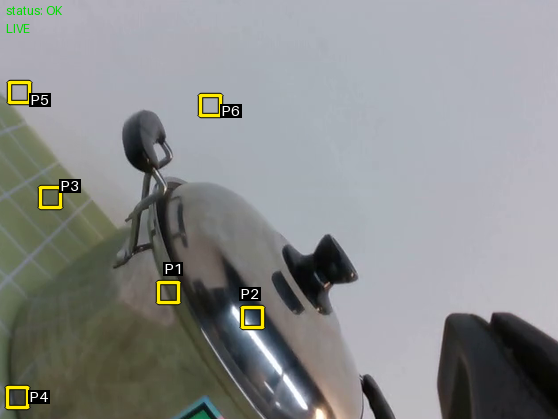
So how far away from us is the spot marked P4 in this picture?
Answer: 12.2 in
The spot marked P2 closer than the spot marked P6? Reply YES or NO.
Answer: YES
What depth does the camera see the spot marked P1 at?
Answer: 11.1 in
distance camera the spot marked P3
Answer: 20.1 in
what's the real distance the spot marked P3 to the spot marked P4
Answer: 9.6 in
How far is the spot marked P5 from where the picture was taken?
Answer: 21.7 in
